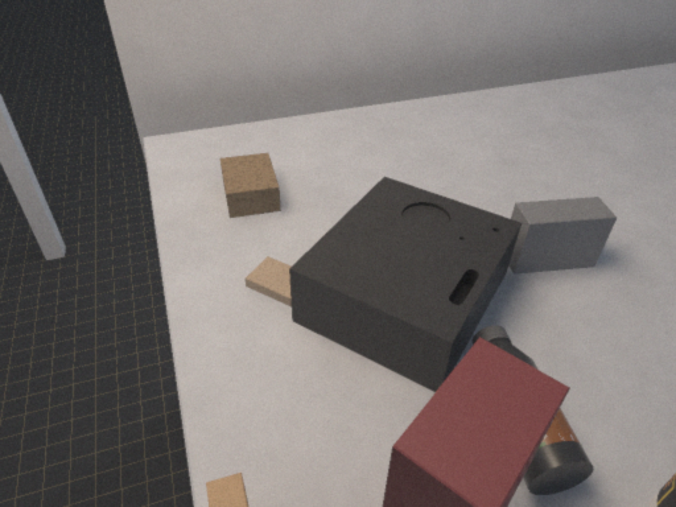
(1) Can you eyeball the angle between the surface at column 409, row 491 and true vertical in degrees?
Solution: 0
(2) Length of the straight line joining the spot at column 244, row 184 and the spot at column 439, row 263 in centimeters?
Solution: 25.9
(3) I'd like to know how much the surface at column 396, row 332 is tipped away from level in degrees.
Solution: 90
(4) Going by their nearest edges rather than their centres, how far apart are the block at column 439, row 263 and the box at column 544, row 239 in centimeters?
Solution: 0.7
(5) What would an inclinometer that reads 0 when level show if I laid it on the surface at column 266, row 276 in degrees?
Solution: 0
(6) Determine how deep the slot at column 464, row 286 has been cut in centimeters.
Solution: 1.8
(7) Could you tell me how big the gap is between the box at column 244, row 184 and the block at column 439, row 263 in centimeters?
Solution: 11.2
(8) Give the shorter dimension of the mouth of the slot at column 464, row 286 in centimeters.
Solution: 1.2
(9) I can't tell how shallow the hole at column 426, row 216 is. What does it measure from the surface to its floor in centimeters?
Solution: 0.4
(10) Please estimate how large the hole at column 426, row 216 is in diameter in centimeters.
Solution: 4.7
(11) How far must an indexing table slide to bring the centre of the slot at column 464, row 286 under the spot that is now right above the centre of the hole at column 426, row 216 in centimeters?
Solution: 9.8
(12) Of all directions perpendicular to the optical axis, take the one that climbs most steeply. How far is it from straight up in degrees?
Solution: 41
